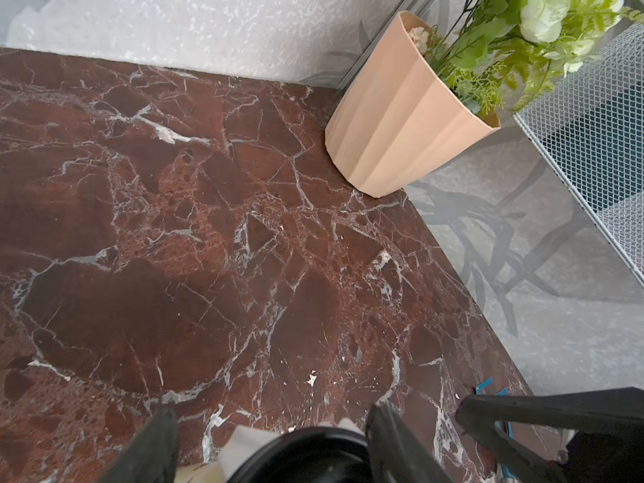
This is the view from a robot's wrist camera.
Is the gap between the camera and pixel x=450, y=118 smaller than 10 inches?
no
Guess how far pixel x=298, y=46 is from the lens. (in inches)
It's about 21.8 inches away.
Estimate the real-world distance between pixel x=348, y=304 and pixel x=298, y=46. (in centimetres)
Straight line: 42.7 centimetres.
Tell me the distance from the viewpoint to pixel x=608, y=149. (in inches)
Pixel x=608, y=149 sits about 18.1 inches away.
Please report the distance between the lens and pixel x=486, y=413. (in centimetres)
About 16.1 centimetres from the camera.
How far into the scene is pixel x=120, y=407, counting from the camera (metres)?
0.202 metres or so.
